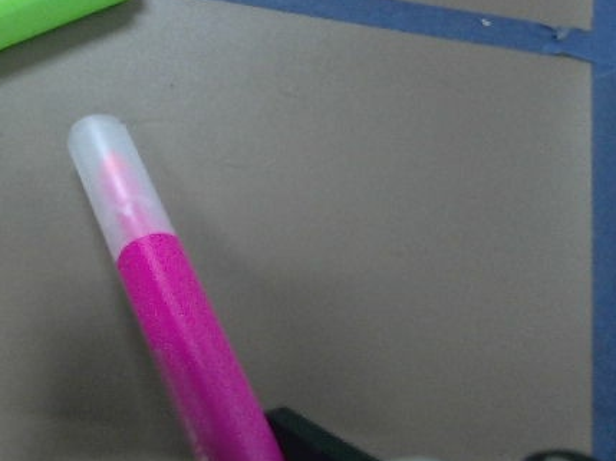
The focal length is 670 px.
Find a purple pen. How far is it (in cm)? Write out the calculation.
Location: (214, 398)
Opposite edges: (150, 345), (214, 317)
Size in the image = √((214 - 150)² + (345 - 317)²) = 70 px
Real size ≈ 1.5 cm
Depth = focal length × real size / size in the image = 670 × 1.5 / 70 = 14.4 cm
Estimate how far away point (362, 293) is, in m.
0.166
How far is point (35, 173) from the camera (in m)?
0.174
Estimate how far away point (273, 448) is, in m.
0.129
